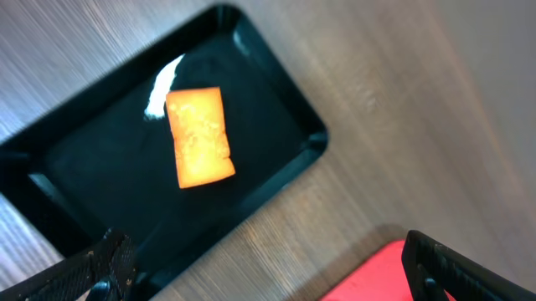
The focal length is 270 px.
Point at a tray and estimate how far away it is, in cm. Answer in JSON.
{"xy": [88, 180], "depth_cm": 26.9}
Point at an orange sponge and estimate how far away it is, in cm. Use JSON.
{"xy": [194, 105], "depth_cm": 26.1}
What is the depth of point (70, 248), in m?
0.243
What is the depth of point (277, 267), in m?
0.310
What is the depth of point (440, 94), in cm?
35.4
